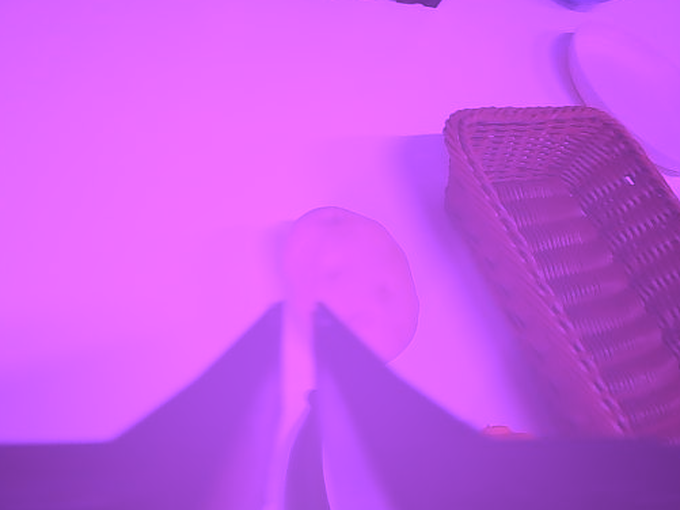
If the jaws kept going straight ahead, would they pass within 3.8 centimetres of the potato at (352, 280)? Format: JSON {"answer": false}
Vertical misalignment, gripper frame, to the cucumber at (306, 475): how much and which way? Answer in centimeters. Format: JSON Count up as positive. {"up_cm": -15.2}
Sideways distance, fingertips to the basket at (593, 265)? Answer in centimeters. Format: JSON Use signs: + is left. {"left_cm": -21.1}
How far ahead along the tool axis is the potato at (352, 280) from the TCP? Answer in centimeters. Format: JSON {"answer_cm": 16.4}
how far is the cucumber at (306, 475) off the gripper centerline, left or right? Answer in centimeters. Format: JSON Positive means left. {"left_cm": -0.4}
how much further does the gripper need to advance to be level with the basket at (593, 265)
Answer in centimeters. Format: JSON {"answer_cm": 28.2}
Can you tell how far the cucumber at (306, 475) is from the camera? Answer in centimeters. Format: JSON {"answer_cm": 29.1}
